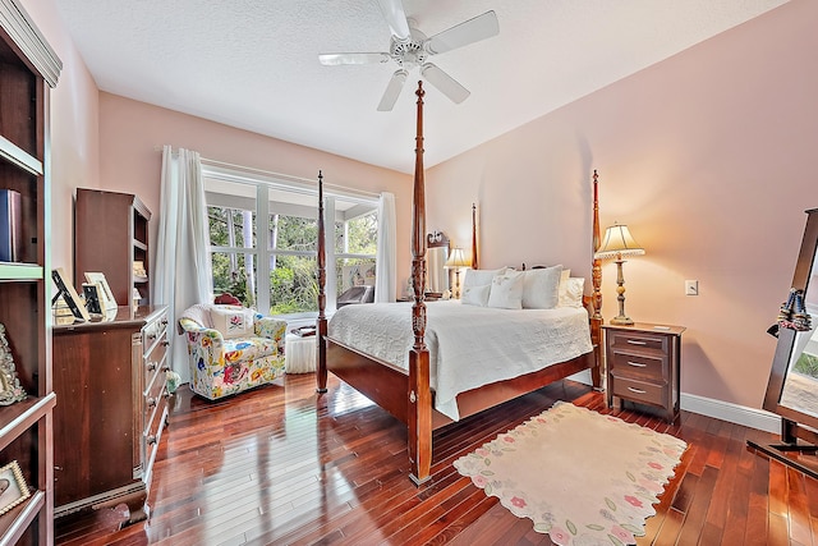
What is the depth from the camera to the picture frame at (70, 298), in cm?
145.3
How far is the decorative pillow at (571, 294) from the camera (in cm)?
316.6
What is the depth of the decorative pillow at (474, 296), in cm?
338.1
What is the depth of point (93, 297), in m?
1.66
